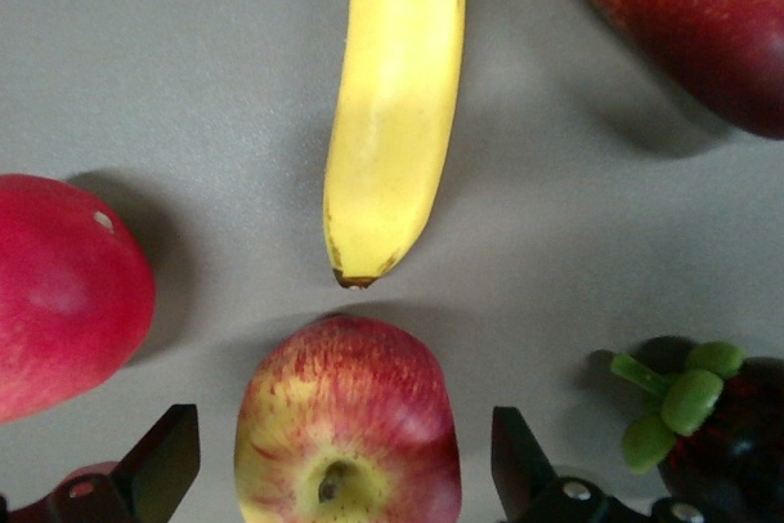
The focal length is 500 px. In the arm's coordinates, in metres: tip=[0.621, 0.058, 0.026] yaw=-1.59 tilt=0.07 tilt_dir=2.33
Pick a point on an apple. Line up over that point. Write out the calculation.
Apple: at (346, 441)
Going straight down, the gripper lands at: (344, 433)
Gap right in the image ≈ 0.004 m
Gap up in the image ≈ 0.013 m
Image right, in the arm's axes = (cos(yaw), sin(yaw)) = (cos(-1.59), sin(-1.59)) = (-0.019, -1.000)
Image up, in the arm's axes = (-sin(yaw), cos(yaw)) = (1.000, -0.019)
Move = gap right × image right + gap up × image up = 0.004 × (-0.019, -1.000) + 0.013 × (1.000, -0.019) = (0.013, -0.004) m
Goal = tip + move = (0.621, 0.058) + (0.013, -0.004) = (0.634, 0.054) m
Distance to move = √(0.013² + (-0.004)²) = 0.014 m
Lined up already (within 0.02 m)? 0.014 < 0.02, so yes
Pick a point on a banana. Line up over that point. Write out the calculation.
Banana: at (390, 112)
Going straight down, the gripper lands at: (344, 433)
Gap right in the image ≈ 0.017 m
Gap up in the image ≈ 0.102 m
Image right, in the arm's axes = (cos(yaw), sin(yaw)) = (cos(-1.59), sin(-1.59)) = (-0.019, -1.000)
Image up, in the arm's axes = (-sin(yaw), cos(yaw)) = (1.000, -0.019)
Move = gap right × image right + gap up × image up = 0.017 × (-0.019, -1.000) + 0.102 × (1.000, -0.019) = (0.102, -0.019) m
Goal = tip + move = (0.621, 0.058) + (0.102, -0.019) = (0.723, 0.039) m
Distance to move = √(0.102² + (-0.019)²) = 0.104 m
Lined up already (within 0.02 m)? 0.104 ≥ 0.02, so no
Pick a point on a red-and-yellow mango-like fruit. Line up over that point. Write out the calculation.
Red-and-yellow mango-like fruit: at (694, 22)
Going straight down, the gripper lands at: (344, 433)
Gap right in the image ≈ 0.097 m
Gap up in the image ≈ 0.122 m
Image right, in the arm's axes = (cos(yaw), sin(yaw)) = (cos(-1.59), sin(-1.59)) = (-0.019, -1.000)
Image up, in the arm's axes = (-sin(yaw), cos(yaw)) = (1.000, -0.019)
Move = gap right × image right + gap up × image up = 0.097 × (-0.019, -1.000) + 0.122 × (1.000, -0.019) = (0.120, -0.099) m
Goal = tip + move = (0.621, 0.058) + (0.120, -0.099) = (0.741, -0.041) m
Distance to move = √(0.120² + (-0.099)²) = 0.156 m
Lined up already (within 0.02 m)? 0.156 ≥ 0.02, so no
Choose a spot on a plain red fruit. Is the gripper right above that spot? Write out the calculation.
Plain red fruit: at (39, 298)
Going straight down, the gripper lands at: (344, 433)
Gap right in the image ≈ -0.075 m
Gap up in the image ≈ 0.055 m
Image right, in the arm's axes = (cos(yaw), sin(yaw)) = (cos(-1.59), sin(-1.59)) = (-0.019, -1.000)
Image up, in the arm's axes = (-sin(yaw), cos(yaw)) = (1.000, -0.019)
Move = gap right × image right + gap up × image up = -0.075 × (-0.019, -1.000) + 0.055 × (1.000, -0.019) = (0.056, 0.074) m
Goal = tip + move = (0.621, 0.058) + (0.056, 0.074) = (0.677, 0.132) m
Distance to move = √(0.056² + 0.074²) = 0.093 m
Lined up (within 0.02 m)? 0.093 ≥ 0.02, so no
